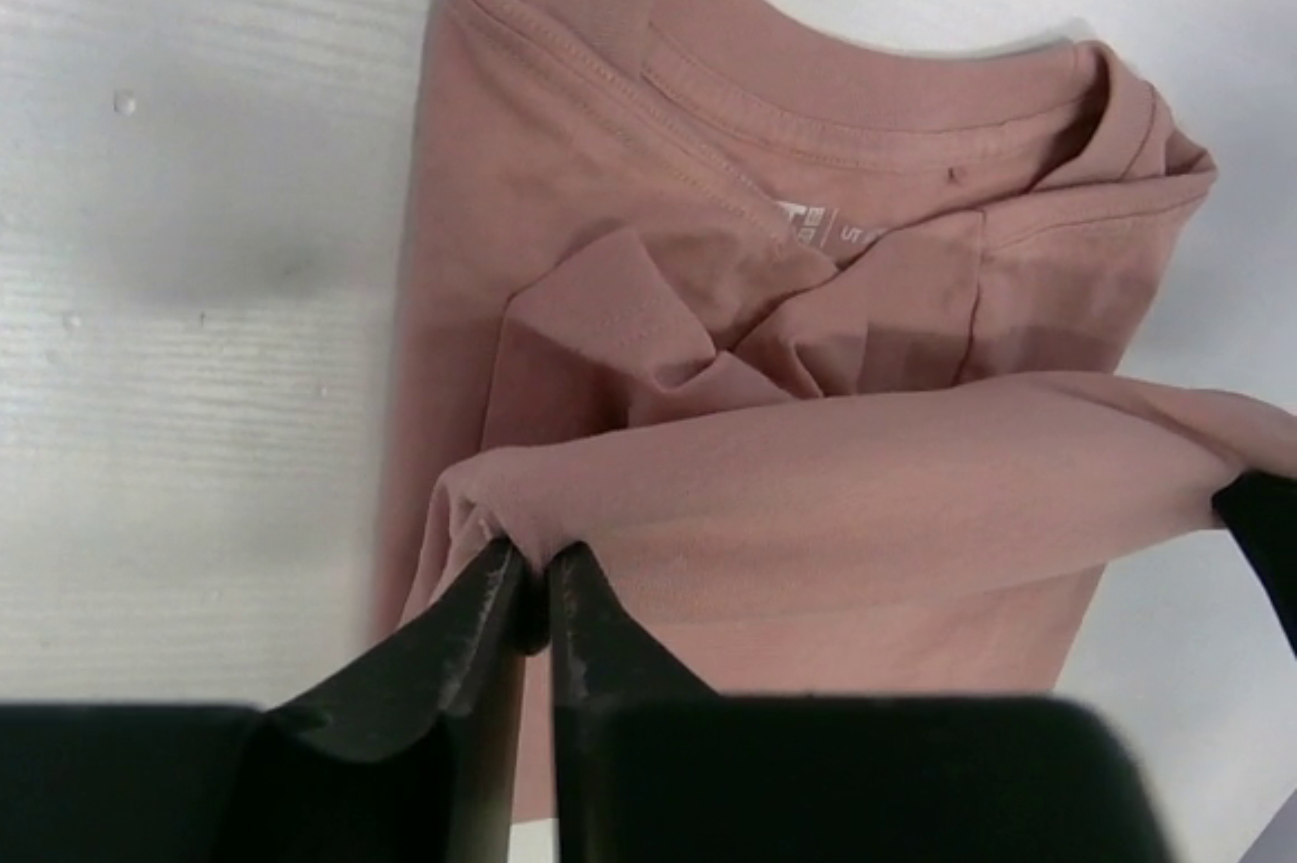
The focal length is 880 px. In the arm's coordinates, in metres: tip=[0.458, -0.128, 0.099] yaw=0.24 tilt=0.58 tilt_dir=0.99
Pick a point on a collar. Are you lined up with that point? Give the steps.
Collar: pixel (850, 108)
Going straight down, the gripper lands at: (540, 556)
Error right in the picture ≈ 0.114 m
Error up in the picture ≈ 0.059 m
Picture right, in the arm's axes = (cos(yaw), sin(yaw)) = (cos(0.24), sin(0.24)) = (0.971, 0.238)
Picture up, in the arm's axes = (-sin(yaw), cos(yaw)) = (-0.238, 0.971)
Move = error right * picture right + error up * picture up = 0.114 * (0.971, 0.238) + 0.059 * (-0.238, 0.971) = (0.097, 0.084) m
Target = tip + move = (0.458, -0.128) + (0.097, 0.084) = (0.555, -0.044) m
Length of the move = sqrt(0.097^2 + 0.084^2) = 0.128 m
Lined up (within 0.02 m)? 0.128 >= 0.02, so no
